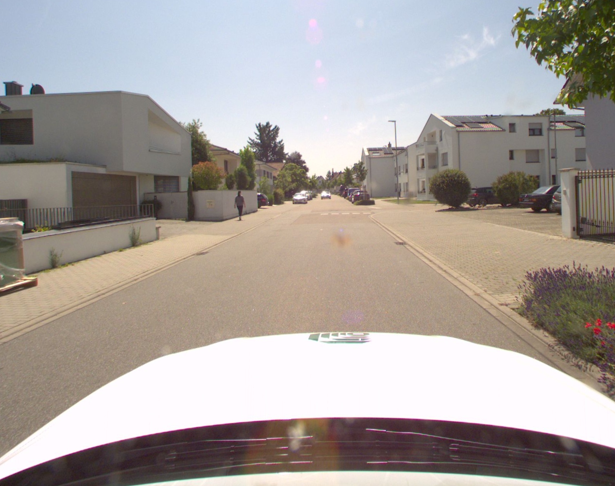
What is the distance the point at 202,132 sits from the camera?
102ft

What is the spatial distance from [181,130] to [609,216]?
991 inches

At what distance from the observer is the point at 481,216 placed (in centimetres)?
1700

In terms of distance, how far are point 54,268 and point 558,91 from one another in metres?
10.0

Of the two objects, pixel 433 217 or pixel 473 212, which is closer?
pixel 433 217

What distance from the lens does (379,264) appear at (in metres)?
7.80

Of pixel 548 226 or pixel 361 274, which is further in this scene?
pixel 548 226

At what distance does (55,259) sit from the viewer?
9.02 metres

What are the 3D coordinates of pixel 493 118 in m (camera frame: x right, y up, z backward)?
(20.96, 13.71, -38.98)

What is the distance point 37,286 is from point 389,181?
2521 inches

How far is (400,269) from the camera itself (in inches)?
284

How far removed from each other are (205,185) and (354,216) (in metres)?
10.7

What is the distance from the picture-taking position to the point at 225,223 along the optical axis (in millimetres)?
19942

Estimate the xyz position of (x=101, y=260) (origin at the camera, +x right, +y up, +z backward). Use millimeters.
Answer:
(-5018, -370, -9730)

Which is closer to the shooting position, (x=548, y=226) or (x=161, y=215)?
(x=548, y=226)

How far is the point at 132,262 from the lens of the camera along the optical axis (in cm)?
943

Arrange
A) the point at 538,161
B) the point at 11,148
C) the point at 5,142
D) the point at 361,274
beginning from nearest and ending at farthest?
the point at 361,274
the point at 11,148
the point at 5,142
the point at 538,161

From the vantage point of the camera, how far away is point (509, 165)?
37835 mm

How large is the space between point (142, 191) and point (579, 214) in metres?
22.6

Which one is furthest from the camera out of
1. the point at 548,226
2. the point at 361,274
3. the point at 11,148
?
the point at 11,148

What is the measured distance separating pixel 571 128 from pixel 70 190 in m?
45.3

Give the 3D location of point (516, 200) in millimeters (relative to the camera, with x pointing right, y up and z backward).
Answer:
(13480, 2675, -22963)

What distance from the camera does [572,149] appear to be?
124ft
